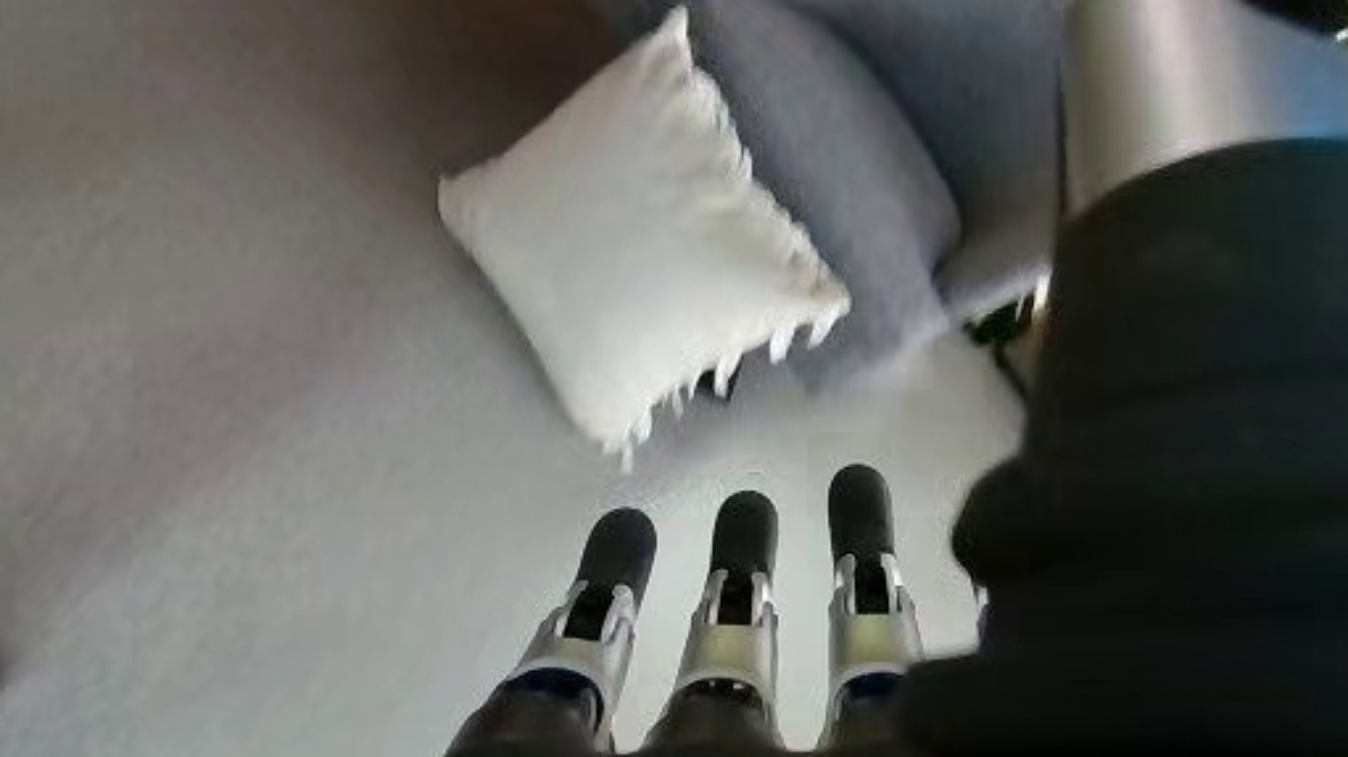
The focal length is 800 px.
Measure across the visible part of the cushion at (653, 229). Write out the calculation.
Real size ≈ 33.9 cm
Opposite edges: (512, 311), (750, 174)
Size in the image = sqrt((750 - 512)^2 + (311 - 174)^2) = 275 px
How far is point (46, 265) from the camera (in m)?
0.673
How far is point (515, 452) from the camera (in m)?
0.935
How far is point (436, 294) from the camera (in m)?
0.963
